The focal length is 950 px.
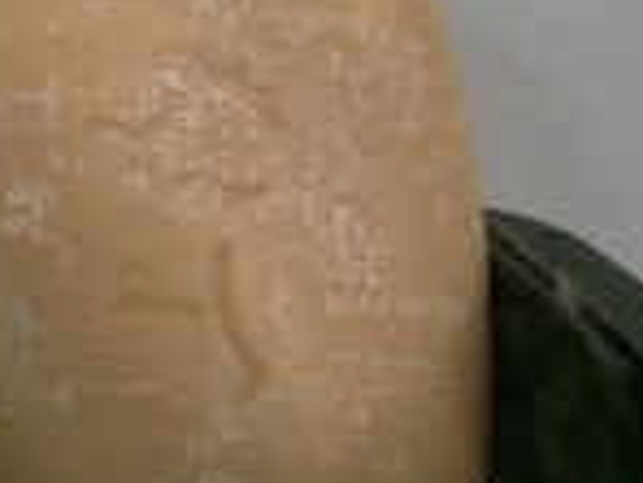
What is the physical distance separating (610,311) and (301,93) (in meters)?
0.029

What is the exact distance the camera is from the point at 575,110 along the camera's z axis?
0.152 metres

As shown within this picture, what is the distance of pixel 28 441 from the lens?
70mm

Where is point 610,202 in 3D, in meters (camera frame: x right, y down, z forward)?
(0.040, -0.006, 0.151)

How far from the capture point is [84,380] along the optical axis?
2.75 inches

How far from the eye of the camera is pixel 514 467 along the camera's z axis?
8.9cm

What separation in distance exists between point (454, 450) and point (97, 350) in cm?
3.1

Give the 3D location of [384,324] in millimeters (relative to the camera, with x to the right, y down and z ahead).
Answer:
(4, 6, 77)

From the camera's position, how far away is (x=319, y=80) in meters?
0.077

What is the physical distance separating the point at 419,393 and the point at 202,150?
26mm

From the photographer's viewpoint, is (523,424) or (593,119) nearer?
(523,424)

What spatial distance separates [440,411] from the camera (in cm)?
8.0

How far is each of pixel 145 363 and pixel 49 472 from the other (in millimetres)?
11

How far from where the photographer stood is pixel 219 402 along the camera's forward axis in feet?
0.233

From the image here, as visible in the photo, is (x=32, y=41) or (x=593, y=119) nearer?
(x=32, y=41)

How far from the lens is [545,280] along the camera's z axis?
0.284 ft

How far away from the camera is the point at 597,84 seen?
0.505ft

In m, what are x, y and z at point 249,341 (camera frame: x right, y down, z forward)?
(-0.006, 0.008, 0.072)

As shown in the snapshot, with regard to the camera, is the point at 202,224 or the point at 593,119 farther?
the point at 593,119
